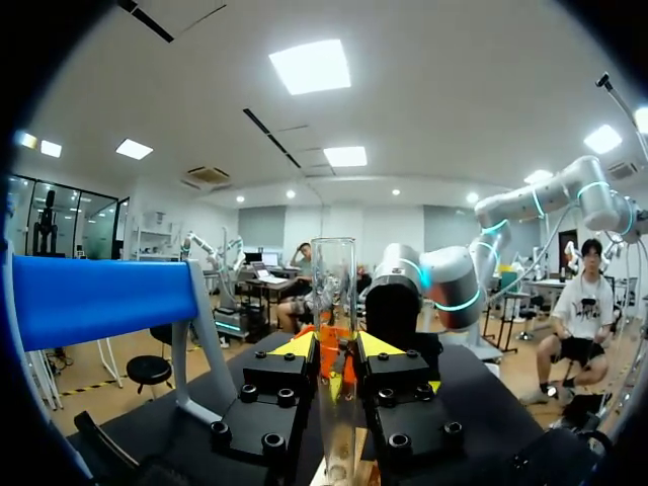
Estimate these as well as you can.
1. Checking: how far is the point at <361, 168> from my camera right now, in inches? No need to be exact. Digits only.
140
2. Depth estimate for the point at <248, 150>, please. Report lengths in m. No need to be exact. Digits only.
2.79
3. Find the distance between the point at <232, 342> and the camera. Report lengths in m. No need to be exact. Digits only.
2.21
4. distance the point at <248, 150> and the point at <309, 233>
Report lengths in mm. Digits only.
3139
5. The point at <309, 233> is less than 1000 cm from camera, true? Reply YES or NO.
YES
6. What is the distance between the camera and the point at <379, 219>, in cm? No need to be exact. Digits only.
533
